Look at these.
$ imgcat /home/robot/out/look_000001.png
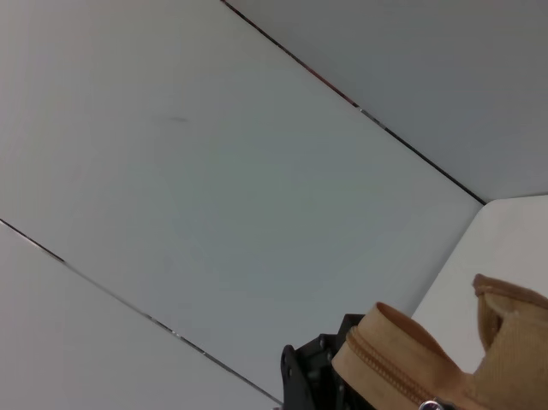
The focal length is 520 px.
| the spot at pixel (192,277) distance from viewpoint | 70 cm |
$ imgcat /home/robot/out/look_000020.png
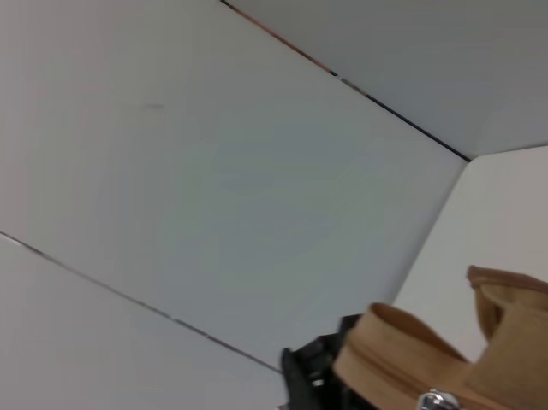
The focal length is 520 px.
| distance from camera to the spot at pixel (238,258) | 72 cm |
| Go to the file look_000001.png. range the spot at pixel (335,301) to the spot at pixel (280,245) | 11 cm |
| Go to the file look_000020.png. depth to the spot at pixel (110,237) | 69 cm |
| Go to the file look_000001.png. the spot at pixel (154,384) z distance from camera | 69 cm |
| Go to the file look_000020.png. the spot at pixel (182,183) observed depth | 70 cm |
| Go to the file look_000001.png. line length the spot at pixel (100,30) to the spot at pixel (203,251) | 32 cm |
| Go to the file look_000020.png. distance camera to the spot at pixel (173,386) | 71 cm |
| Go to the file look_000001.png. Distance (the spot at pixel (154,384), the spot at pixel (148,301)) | 11 cm |
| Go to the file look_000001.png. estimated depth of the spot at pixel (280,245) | 72 cm |
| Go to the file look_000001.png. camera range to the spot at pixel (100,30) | 69 cm |
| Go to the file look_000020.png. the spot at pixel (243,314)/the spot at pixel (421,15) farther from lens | The spot at pixel (243,314) |
